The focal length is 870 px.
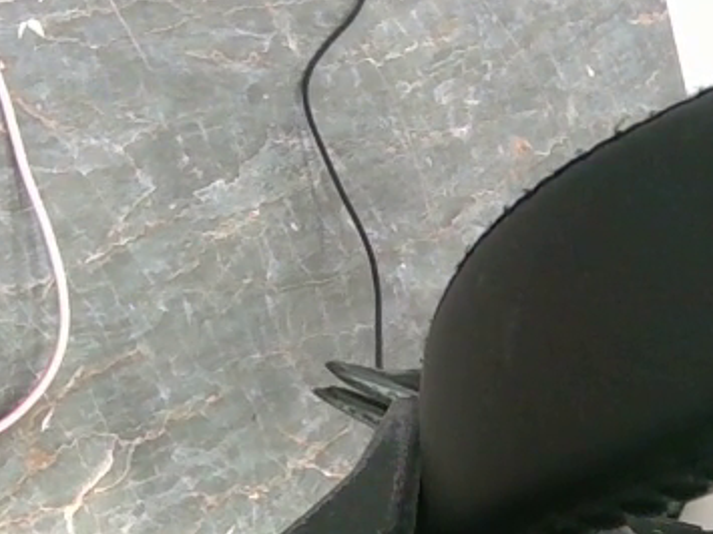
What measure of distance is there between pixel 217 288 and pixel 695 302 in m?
0.409

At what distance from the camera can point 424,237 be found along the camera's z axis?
0.555 m

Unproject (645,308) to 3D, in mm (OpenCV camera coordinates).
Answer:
(23, 3, 68)

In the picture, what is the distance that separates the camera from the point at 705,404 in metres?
0.061

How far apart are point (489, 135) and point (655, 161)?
548 millimetres

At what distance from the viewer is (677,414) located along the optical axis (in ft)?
0.203

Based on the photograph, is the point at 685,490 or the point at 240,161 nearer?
the point at 685,490

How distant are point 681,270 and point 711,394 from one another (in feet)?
0.036

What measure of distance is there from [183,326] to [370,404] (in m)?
0.160

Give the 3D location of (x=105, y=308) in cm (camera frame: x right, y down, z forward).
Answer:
(-11.6, 2.0, 42.5)

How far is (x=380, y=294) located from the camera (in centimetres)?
52.5

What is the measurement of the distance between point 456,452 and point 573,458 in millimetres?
17

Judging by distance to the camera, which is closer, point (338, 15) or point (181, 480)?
point (181, 480)

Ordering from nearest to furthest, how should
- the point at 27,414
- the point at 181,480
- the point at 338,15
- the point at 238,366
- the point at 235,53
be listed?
the point at 27,414, the point at 181,480, the point at 238,366, the point at 235,53, the point at 338,15

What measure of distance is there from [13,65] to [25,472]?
183 mm

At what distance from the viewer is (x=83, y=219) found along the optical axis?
1.398ft

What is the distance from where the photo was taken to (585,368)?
7.0 centimetres

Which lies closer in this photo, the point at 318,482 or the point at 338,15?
the point at 318,482

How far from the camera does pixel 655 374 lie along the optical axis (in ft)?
0.211

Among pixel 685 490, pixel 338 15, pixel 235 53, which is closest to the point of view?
pixel 685 490

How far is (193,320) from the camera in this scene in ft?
1.477

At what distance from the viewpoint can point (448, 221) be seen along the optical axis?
57.1 centimetres

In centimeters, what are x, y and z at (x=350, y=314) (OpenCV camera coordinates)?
(-0.2, 2.8, 51.0)
